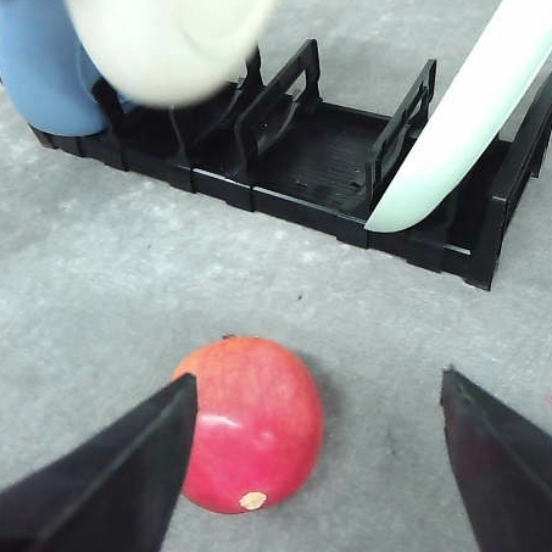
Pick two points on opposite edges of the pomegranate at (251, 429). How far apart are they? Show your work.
True size ≈ 7.7 cm
Opposite edges: (243, 336), (258, 509)
Size in the image = sqrt((258 - 243)^2 + (509 - 336)^2) = 174 px
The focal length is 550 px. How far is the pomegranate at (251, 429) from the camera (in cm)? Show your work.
Depth = focal length * true size / size in the image = 550 * 7.7 / 174 = 24.3 cm
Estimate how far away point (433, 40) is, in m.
0.512
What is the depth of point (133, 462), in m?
0.089
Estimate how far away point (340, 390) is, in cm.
31.1
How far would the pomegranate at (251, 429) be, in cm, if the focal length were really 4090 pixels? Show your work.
Depth = focal length * true size / size in the image = 4090 * 7.7 / 174 = 181.0 cm
